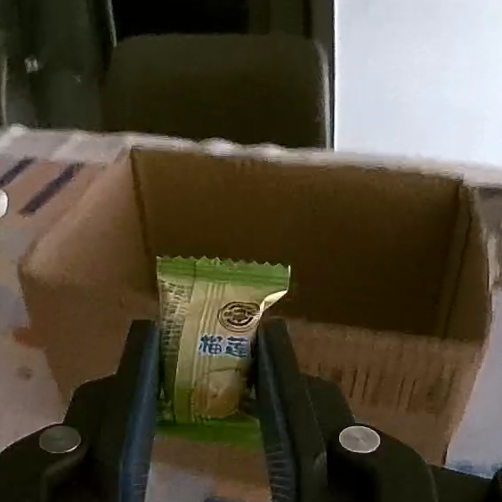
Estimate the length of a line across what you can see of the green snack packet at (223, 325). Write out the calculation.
Actual span ≈ 3.5 cm
Endpoints: (223, 260), (223, 418)
Apparent span = 418 - 260 = 158 px
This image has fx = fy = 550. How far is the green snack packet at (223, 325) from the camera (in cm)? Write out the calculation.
Depth = focal length · actual span / apparent span = 550 · 3.5 / 158 = 12.2 cm
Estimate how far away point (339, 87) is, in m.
1.437
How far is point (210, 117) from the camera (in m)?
0.857
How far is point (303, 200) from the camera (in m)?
0.356
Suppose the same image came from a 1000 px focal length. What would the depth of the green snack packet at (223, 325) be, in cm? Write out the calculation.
Depth = focal length · actual span / apparent span = 1000 · 3.5 / 158 = 22.2 cm
